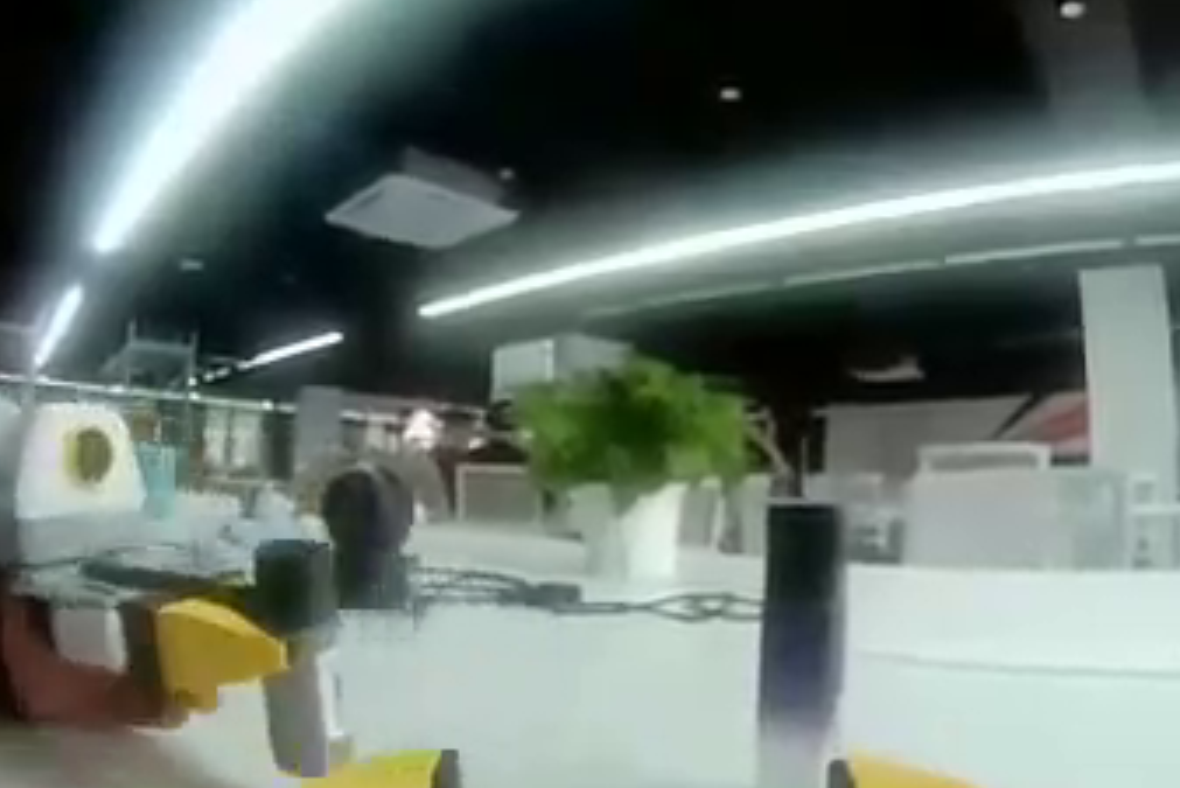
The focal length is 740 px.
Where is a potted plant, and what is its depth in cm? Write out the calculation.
Location: (625, 436)
Endpoints: (561, 494), (743, 441)
Span in the image = sqrt((743 - 561)^2 + (494 - 441)^2) = 190 px
Real span ≈ 25.9 cm
Distance from the camera = focal length * real span / span in the image = 740 * 25.9 / 190 = 100.9 cm
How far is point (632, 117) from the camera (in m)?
3.236
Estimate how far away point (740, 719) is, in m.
0.387
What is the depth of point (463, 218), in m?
3.978
